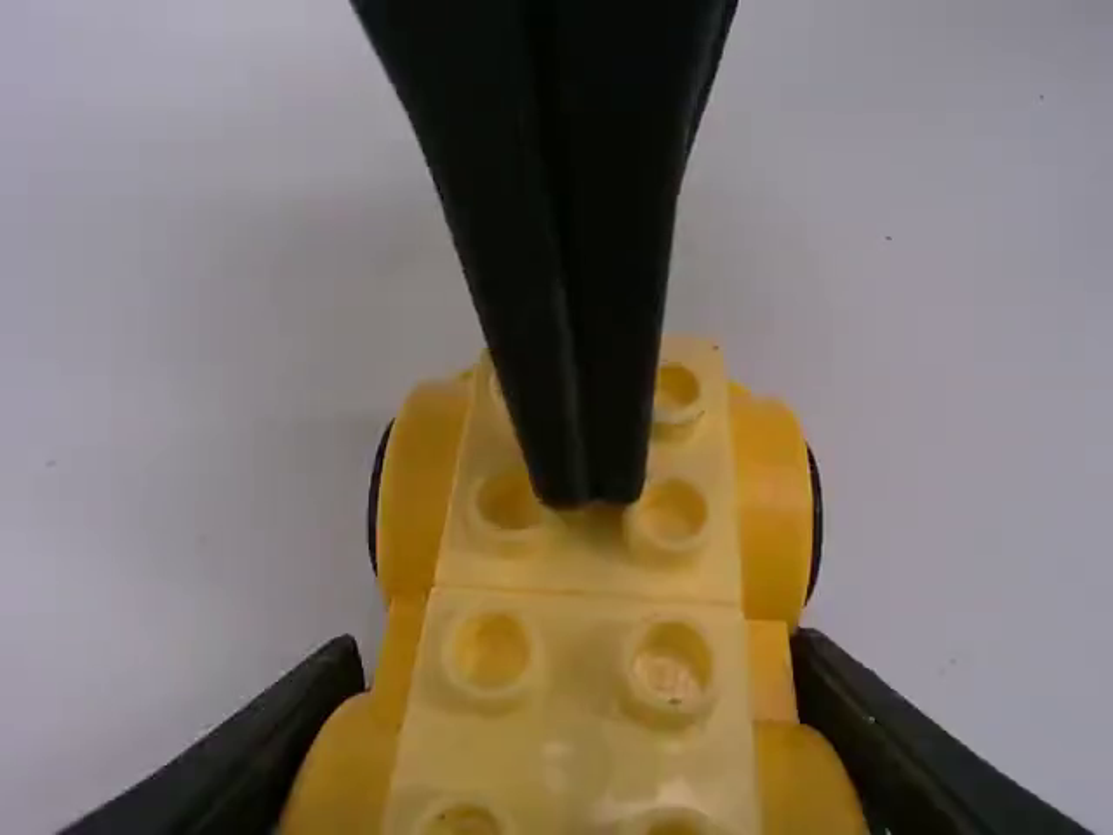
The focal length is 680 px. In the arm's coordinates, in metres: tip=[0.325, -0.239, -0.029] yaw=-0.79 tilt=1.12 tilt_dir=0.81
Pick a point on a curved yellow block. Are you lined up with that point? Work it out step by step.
Curved yellow block: pixel (771, 447)
Going straight down, the gripper lands at: (574, 670)
Offset right in the picture ≈ 0.028 m
Offset up in the picture ≈ 0.021 m
Picture right, in the arm's axes = (cos(yaw), sin(yaw)) = (cos(-0.79), sin(-0.79)) = (0.704, -0.710)
Picture up, in the arm's axes = (-sin(yaw), cos(yaw)) = (0.710, 0.704)
Move = offset right * picture right + offset up * picture up = 0.028 * (0.704, -0.710) + 0.021 * (0.710, 0.704) = (0.035, -0.005) m
Target = tip + move = (0.325, -0.239) + (0.035, -0.005) = (0.360, -0.244) m
Length of the move = sqrt(0.035^2 + (-0.005)^2) = 0.035 m
Lined up (within 0.02 m)? 0.035 >= 0.02, so no
